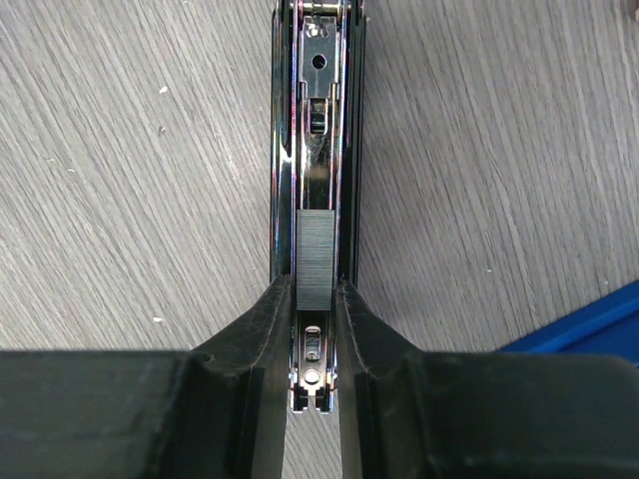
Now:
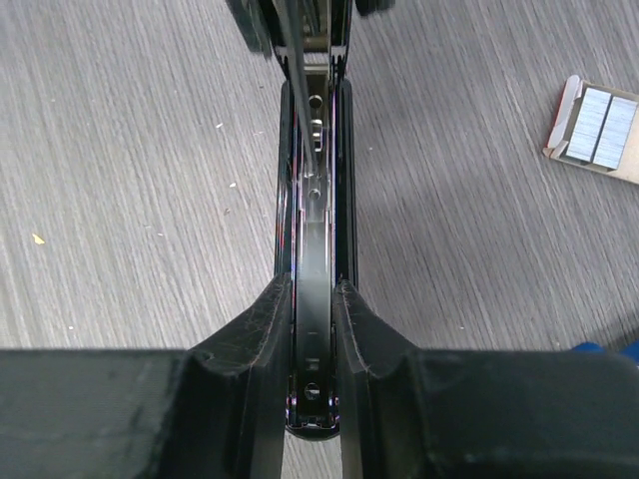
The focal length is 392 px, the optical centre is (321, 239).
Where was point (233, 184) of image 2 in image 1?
[163, 88]
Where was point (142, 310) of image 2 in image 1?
[70, 273]
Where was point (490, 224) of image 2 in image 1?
[539, 131]
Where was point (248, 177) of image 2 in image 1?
[184, 75]
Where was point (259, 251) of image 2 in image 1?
[215, 187]
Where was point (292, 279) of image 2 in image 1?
moved
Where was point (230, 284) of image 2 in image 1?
[182, 233]
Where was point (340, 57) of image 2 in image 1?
moved
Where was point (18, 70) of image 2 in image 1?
out of view
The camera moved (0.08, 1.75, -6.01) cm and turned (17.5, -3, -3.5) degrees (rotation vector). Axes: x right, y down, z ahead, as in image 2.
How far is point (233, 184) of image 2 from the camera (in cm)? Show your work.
Match in image 1: (163, 88)
Lens distortion: small
With the camera's turn undone = (163, 88) rotated by (-17.5, 3, 3.5) degrees = (201, 208)
Shift in x = 201 - 233 = -32 px
Pixels from centre = 201 - 321 = -120 px
Depth = (focal length * move right - pixels from centre * move ahead) / shift = (392 * 0.08 - (-120) * (-6.01)) / (-32) = (31.36 - 721.2) / (-32) = -689.84 / (-32) = 21.6 cm
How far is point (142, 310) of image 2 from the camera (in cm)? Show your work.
Match in image 1: (70, 273)
Lens distortion: small
With the camera's turn undone = (70, 273) rotated by (-17.5, 3, 3.5) degrees = (77, 382)
Shift in y = 382 - 310 = 72 px
Pixels from centre = 382 - 239 = 143 px
Depth = (focal length * move down - pixels from centre * move ahead) / shift = (392 * 1.75 - 143 * (-6.01)) / 72 = (686 - (-859.43)) / 72 = 1545.43 / 72 = 21.5 cm
